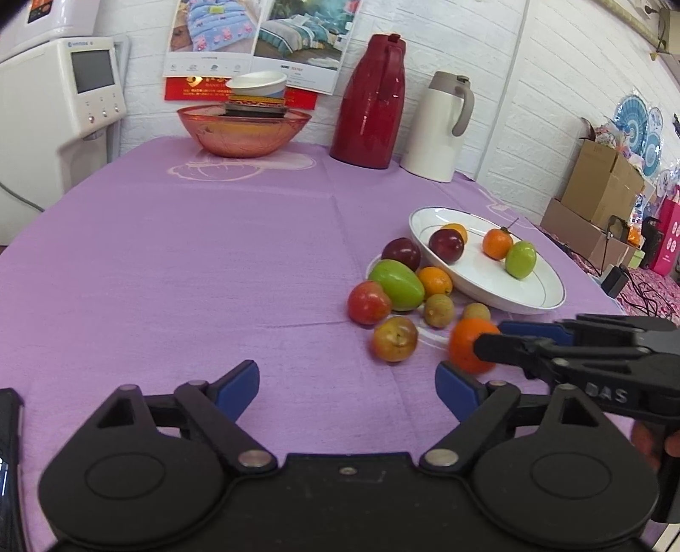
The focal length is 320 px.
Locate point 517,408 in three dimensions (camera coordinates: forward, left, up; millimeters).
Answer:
(79, -50, -34)

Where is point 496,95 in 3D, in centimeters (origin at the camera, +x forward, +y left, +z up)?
(65.7, -39.2, 52.0)

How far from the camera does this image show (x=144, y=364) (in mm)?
159

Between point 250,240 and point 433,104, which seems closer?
point 250,240

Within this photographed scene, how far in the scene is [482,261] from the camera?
0.351 meters

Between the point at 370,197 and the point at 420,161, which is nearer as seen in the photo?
the point at 370,197

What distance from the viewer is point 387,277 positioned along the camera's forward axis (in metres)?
0.237

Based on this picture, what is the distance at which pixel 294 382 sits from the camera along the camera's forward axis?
17.9 cm

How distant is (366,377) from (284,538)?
0.518 feet

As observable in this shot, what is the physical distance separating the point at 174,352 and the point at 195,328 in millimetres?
24

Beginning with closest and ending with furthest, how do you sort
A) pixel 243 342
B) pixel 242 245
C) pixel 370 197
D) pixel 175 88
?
pixel 243 342 → pixel 242 245 → pixel 370 197 → pixel 175 88

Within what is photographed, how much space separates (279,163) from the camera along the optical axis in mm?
522

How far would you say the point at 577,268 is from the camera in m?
0.455

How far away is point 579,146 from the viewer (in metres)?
0.762

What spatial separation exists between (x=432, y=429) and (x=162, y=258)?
0.818 ft

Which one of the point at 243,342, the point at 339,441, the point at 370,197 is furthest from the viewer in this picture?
the point at 370,197

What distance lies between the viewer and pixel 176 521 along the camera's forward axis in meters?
0.036

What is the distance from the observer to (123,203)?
0.309 metres

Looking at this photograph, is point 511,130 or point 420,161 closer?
point 420,161

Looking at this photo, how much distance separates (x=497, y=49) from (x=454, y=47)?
129 mm

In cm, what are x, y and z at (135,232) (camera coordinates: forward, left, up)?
(26.5, 21.7, 6.0)

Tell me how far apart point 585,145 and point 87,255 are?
117.6cm
